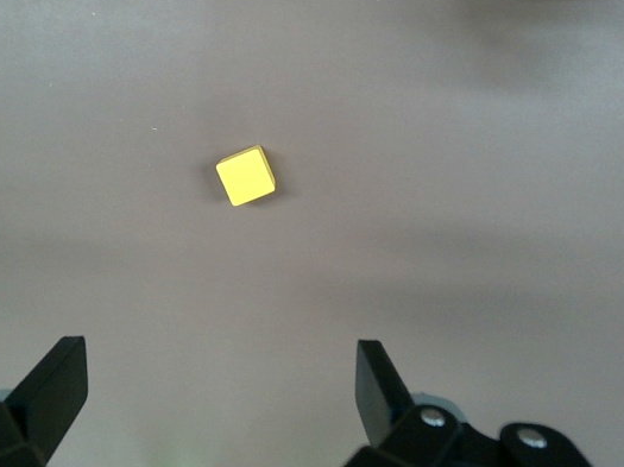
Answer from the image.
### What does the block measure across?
5.6 cm.

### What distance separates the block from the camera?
49.0 cm.

